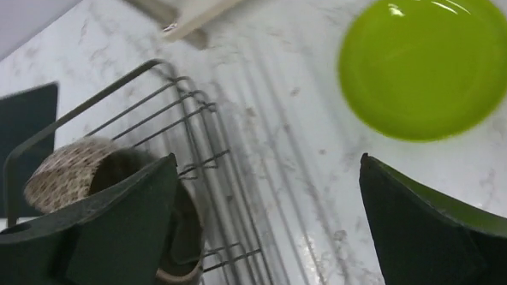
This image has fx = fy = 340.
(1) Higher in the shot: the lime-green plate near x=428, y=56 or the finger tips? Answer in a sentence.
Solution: The lime-green plate near x=428, y=56 is higher in the shot.
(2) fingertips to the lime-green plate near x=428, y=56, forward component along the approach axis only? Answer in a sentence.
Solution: That'd be 6.4 inches.
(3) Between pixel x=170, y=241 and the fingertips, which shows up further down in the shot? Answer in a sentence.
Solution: In the shot, pixel x=170, y=241 appears further down.
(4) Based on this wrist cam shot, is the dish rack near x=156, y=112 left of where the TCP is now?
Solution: Yes
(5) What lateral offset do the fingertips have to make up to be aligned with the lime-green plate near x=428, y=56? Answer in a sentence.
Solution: It comes to 5.9 inches to the right.
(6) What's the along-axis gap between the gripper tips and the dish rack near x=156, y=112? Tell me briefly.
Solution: About 8.5 inches.
